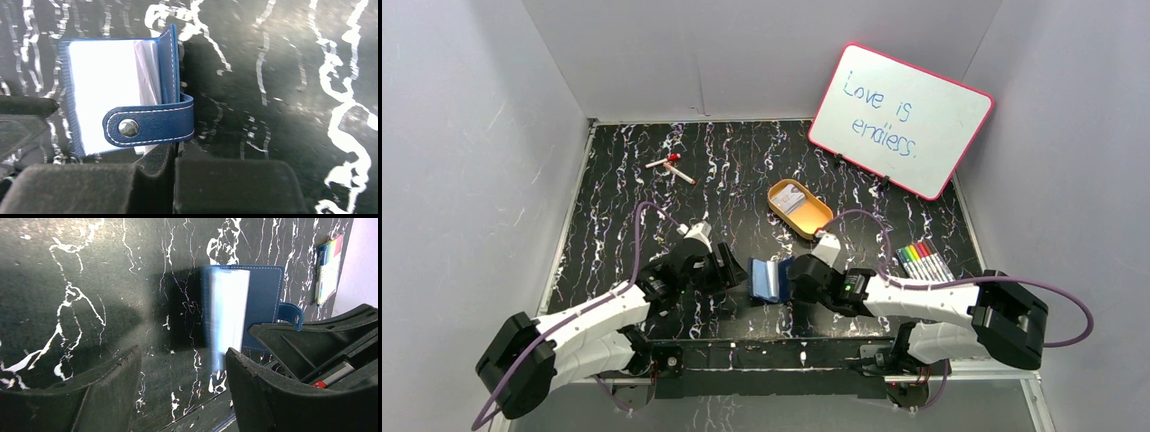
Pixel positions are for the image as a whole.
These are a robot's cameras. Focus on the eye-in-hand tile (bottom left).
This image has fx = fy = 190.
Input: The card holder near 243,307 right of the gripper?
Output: Yes.
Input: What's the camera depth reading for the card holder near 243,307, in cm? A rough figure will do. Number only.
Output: 19
